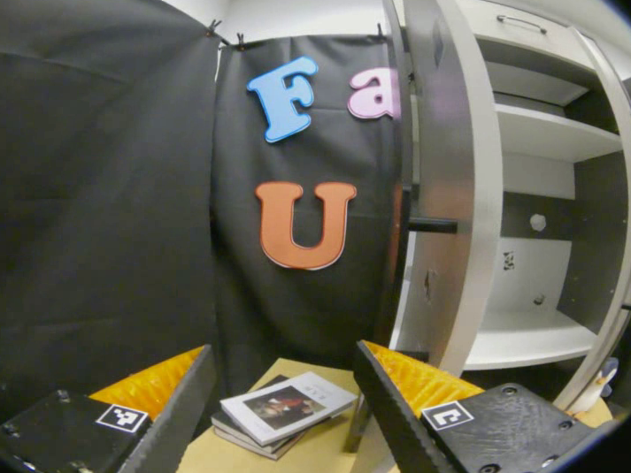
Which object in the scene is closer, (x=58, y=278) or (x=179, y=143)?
(x=58, y=278)

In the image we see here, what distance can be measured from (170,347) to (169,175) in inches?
24.45

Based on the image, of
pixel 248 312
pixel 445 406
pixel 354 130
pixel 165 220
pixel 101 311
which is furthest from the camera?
pixel 248 312

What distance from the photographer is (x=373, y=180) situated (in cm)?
86.0

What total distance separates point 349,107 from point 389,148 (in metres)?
0.202

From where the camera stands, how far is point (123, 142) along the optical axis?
0.565 m

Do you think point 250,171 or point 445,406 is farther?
point 250,171

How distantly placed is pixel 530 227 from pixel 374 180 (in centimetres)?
49.6

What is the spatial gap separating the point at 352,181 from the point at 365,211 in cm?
11.5

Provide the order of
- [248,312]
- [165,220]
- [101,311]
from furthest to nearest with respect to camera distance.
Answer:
1. [248,312]
2. [165,220]
3. [101,311]

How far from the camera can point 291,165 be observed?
88.9 centimetres

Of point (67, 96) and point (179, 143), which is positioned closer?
point (67, 96)

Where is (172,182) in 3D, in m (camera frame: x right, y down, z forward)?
(-0.414, -0.177, 0.732)

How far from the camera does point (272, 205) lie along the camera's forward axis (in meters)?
0.911

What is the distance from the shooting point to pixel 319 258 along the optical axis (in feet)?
3.008

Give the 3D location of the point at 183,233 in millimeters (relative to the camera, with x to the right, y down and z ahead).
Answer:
(-400, -7, 795)

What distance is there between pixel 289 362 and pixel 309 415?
16.44 inches

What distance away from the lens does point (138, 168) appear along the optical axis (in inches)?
24.60

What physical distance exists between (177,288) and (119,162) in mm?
461

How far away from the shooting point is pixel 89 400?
5.9 cm

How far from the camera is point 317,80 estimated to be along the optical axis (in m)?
0.832

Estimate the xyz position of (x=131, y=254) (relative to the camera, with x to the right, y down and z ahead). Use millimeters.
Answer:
(-488, 59, 639)

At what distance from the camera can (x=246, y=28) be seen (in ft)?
2.753
